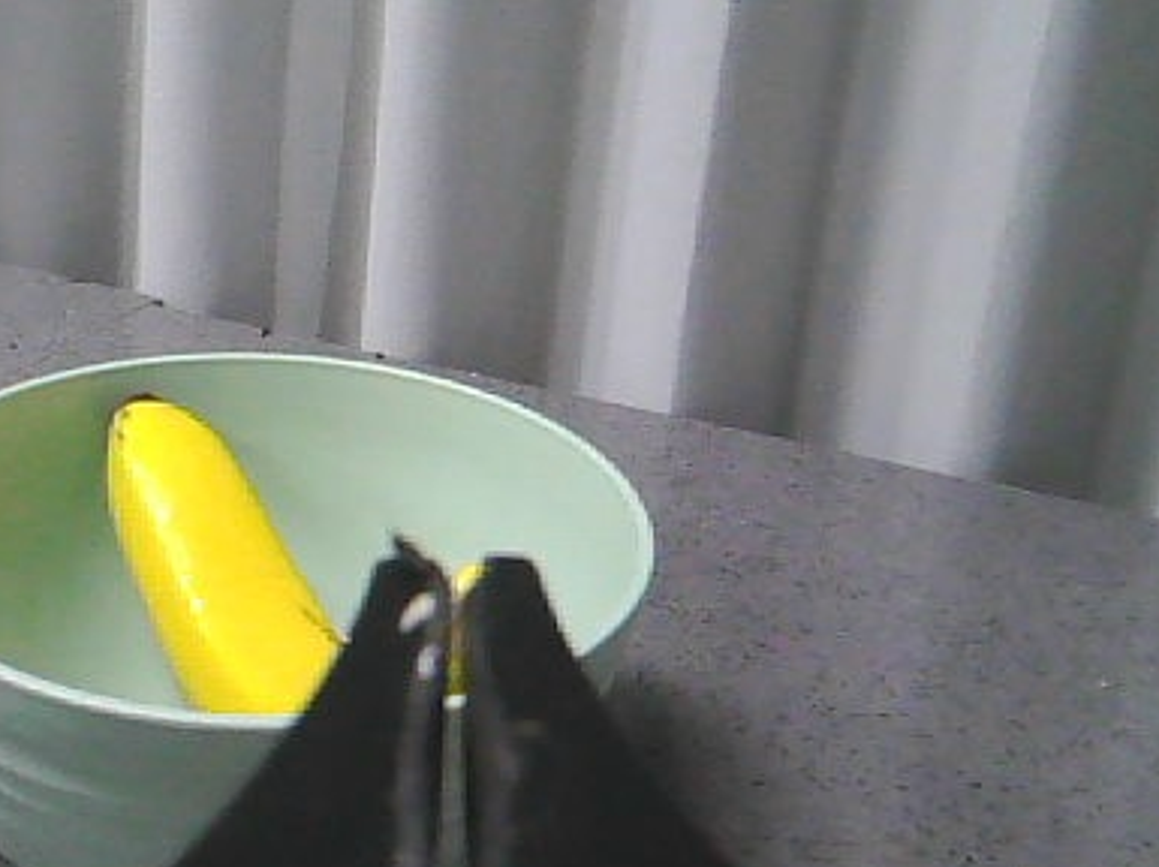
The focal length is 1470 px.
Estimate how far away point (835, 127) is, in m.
0.68
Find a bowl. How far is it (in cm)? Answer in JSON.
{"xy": [52, 724], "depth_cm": 29.7}
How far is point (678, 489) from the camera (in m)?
0.63
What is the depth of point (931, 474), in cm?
67.3
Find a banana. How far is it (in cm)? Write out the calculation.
Location: (248, 633)
Endpoints: (146, 594), (268, 523)
Size in pixels = sqrt((268 - 146)^2 + (594 - 523)^2) = 141 px
Real size ≈ 3.7 cm
Depth = focal length * real size / size in pixels = 1470 * 3.7 / 141 = 38.6 cm
